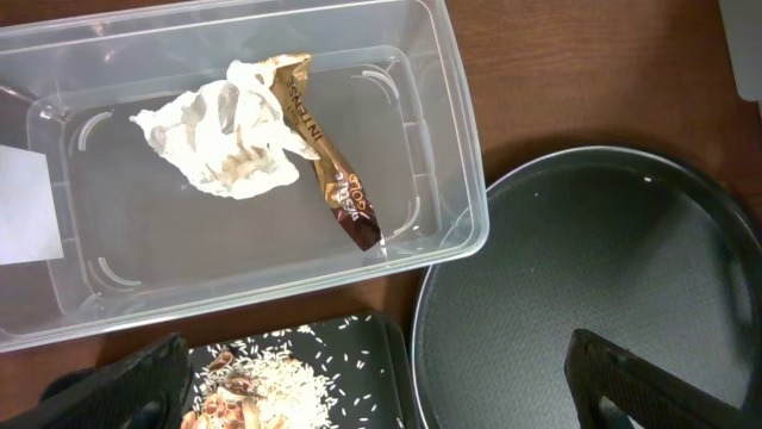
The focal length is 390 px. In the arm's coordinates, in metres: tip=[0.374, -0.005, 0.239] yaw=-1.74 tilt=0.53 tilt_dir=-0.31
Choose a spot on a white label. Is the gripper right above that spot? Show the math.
White label: pixel (30, 236)
Going straight down, the gripper lands at: (361, 284)
Offset right in the picture ≈ -0.232 m
Offset up in the picture ≈ 0.028 m
Picture right, in the arm's axes = (cos(yaw), sin(yaw)) = (cos(-1.74), sin(-1.74)) = (-0.168, -0.986)
Picture up, in the arm's axes = (-sin(yaw), cos(yaw)) = (0.986, -0.168)
Move = offset right × picture right + offset up × picture up = -0.232 × (-0.168, -0.986) + 0.028 × (0.986, -0.168) = (0.067, 0.224) m
New position = tip + move = (0.374, -0.005) + (0.067, 0.224) = (0.441, 0.219) m
Distance to move = √(0.067² + 0.224²) = 0.234 m
Lined up (within 0.02 m)? 0.234 ≥ 0.02, so no
